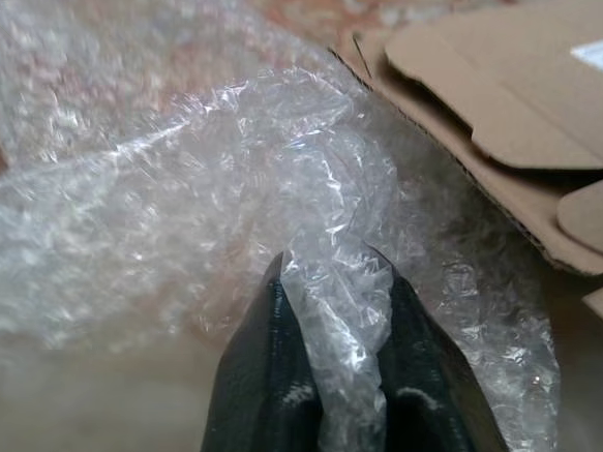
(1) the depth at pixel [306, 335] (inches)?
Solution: It's roughly 2.5 in from the lens.
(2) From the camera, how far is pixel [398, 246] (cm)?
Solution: Pixel [398, 246] sits about 10.6 cm away.
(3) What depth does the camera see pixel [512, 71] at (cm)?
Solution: Maybe 16.2 cm.
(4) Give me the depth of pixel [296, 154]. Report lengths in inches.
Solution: Somewhere near 4.2 in.
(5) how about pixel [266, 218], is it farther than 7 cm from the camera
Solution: Yes
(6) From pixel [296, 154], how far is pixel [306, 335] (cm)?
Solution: Estimated: 5.5 cm.
